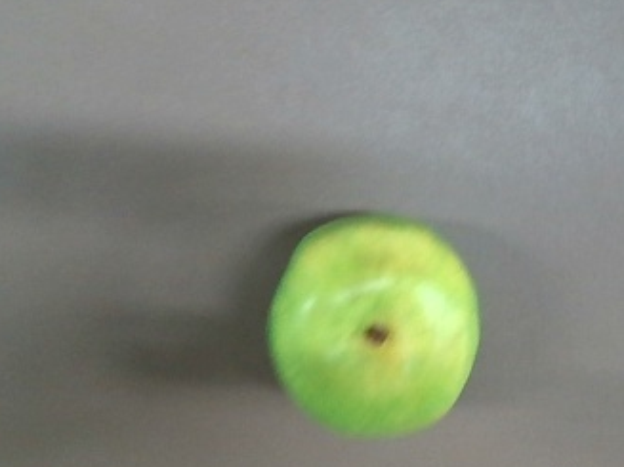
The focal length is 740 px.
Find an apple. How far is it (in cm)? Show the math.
Position in the image: (373, 311)
Edge pixels: (268, 324), (479, 324)
Span in pixels = 479 - 268 = 211 px
True span ≈ 7.2 cm
Distance = focal length × true span / span in pixels = 740 × 7.2 / 211 = 25.3 cm
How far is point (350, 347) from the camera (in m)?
0.243
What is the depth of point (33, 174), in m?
0.296
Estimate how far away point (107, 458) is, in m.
0.314
